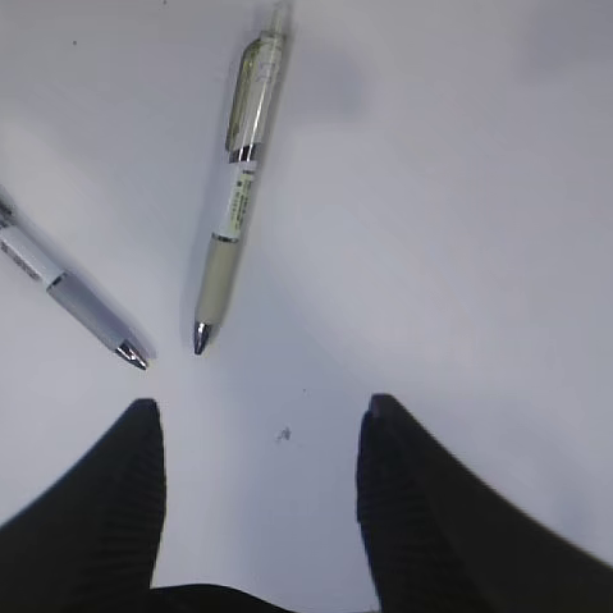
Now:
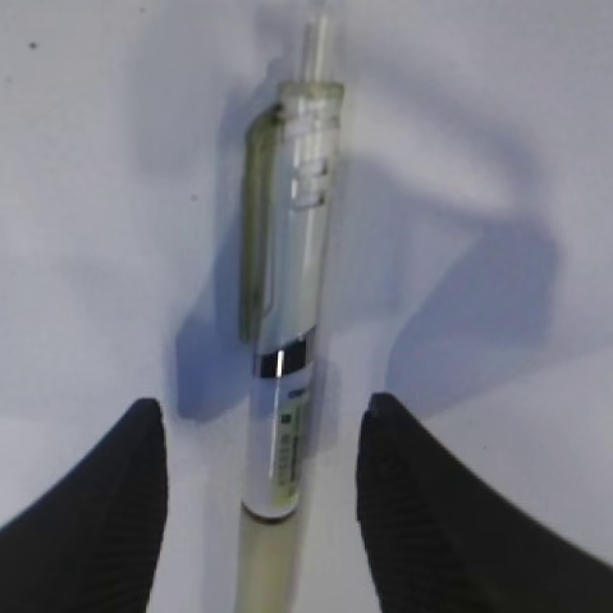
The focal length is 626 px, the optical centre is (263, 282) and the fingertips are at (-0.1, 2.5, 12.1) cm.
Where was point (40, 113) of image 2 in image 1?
out of view
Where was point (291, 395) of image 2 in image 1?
[243, 172]
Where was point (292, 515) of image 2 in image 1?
[237, 240]
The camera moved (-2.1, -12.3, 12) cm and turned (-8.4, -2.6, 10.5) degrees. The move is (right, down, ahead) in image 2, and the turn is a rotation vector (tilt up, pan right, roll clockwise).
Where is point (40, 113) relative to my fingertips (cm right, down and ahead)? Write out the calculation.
Match in image 1: out of view, so can't triangulate
Depth ≈ 11.0 cm
Right of the camera = (x - centre x) · depth / focal length = (40 - 263) · 11.0 / 626 = -3.9 cm
Down from the camera = (y - centre y) · depth / focal length = (113 - 282) · 11.0 / 626 = -3.0 cm
From the fingertips = (right, down, depth) - fingertips = (-3.9, -3.0, 11.0) - (-0.1, 2.5, 12.1) = (-3.8, -5.5, -1.1) cm
Between the fingers? no
